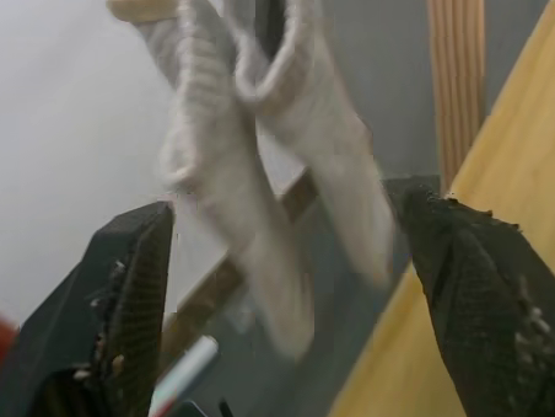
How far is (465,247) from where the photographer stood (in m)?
0.076

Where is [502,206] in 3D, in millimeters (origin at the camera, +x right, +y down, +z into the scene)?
(136, -2, 298)

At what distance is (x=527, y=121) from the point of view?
1.149 ft

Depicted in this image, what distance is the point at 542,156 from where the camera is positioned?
0.321m

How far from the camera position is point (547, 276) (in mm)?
71

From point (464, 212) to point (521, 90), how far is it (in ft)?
1.126

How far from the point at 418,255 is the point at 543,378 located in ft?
0.118

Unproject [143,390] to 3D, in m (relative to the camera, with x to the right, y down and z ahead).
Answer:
(-0.021, 0.028, 0.077)

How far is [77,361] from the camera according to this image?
0.191 feet

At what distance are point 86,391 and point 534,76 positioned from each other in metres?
0.417

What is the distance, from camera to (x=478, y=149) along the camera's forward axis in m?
0.338

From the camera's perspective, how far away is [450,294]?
84 mm

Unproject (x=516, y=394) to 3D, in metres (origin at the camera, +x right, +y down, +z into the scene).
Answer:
(0.032, 0.025, 0.068)

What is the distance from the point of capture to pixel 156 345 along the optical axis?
0.281 ft

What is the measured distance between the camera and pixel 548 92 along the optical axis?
0.366 meters
